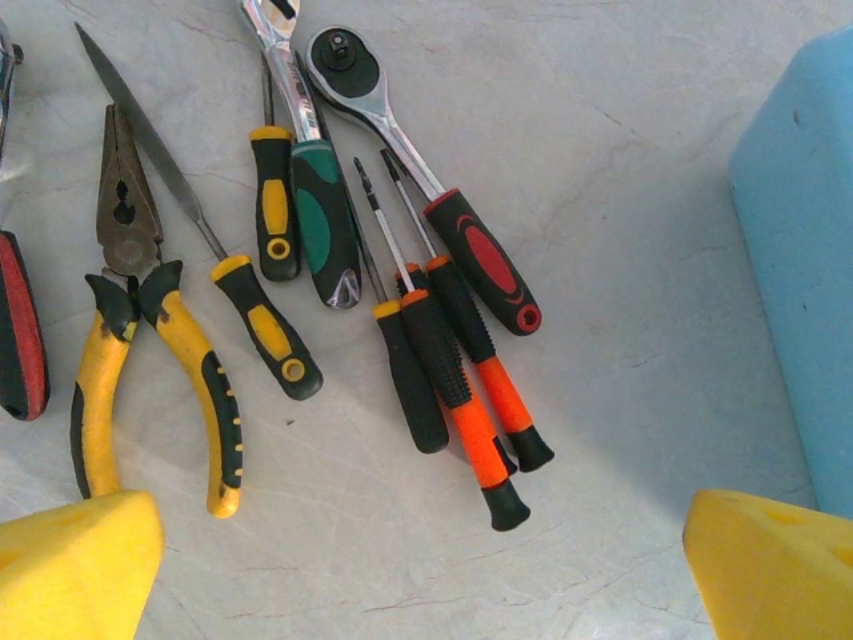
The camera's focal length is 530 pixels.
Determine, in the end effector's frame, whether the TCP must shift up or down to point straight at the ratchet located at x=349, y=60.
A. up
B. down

A

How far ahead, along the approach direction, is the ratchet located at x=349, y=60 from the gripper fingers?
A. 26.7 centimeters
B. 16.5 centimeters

B

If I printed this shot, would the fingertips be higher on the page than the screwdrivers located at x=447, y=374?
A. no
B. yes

A

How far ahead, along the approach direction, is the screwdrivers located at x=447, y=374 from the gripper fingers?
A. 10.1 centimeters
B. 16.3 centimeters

A

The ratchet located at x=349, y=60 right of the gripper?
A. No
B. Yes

A

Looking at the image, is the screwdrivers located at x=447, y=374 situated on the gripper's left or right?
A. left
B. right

B

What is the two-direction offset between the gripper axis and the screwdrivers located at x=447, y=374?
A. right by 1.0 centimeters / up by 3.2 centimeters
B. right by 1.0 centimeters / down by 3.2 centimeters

B

